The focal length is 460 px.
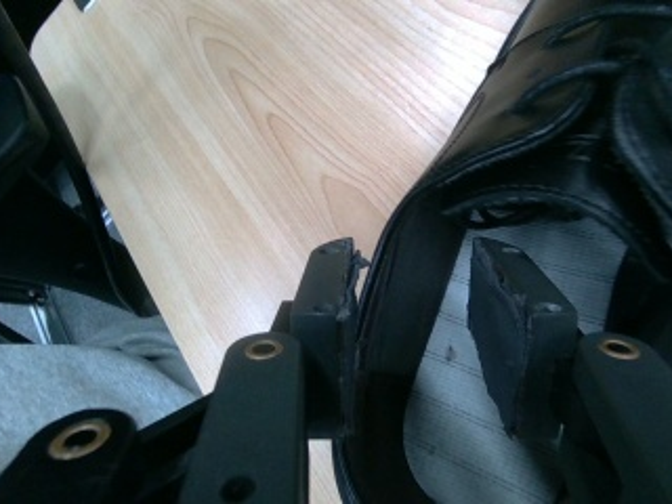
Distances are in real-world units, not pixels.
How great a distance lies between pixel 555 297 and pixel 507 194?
2.2 centimetres

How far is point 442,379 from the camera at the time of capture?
196 mm

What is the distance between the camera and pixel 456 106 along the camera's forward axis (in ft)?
0.723

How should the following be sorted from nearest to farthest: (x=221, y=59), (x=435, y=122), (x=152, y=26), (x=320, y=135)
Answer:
(x=435, y=122)
(x=320, y=135)
(x=221, y=59)
(x=152, y=26)

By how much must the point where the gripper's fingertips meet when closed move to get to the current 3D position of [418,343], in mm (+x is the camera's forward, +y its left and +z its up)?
(81, -17, -32)

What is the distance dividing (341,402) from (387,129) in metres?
0.183

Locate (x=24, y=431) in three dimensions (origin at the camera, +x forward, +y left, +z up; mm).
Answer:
(237, 152, -88)

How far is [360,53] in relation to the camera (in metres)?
0.254

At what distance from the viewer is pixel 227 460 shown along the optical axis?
5.2cm

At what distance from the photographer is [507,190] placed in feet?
0.279

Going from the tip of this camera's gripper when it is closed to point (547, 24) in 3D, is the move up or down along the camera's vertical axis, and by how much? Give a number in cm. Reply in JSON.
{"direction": "up", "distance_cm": 6.6}

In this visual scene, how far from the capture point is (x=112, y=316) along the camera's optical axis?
1.276 meters

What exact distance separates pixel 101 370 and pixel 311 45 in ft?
0.741

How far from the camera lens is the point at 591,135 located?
8.0cm

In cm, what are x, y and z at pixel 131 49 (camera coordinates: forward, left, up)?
(35.1, 15.1, 15.1)

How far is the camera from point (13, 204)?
0.358 m

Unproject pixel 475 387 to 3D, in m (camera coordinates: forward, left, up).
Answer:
(0.189, -0.059, -0.057)

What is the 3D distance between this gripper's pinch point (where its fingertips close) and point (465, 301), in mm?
94

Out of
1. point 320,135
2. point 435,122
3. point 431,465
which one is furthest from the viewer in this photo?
point 320,135

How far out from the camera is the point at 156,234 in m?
0.299

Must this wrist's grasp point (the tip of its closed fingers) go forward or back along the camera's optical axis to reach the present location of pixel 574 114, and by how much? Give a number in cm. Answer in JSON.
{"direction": "back", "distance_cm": 3.1}

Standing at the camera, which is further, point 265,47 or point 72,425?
point 265,47

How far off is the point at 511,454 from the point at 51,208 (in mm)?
374

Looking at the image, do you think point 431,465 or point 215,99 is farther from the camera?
point 215,99

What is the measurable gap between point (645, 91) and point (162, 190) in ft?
0.924

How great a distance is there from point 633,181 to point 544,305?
0.027 meters

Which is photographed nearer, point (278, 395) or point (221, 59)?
point (278, 395)
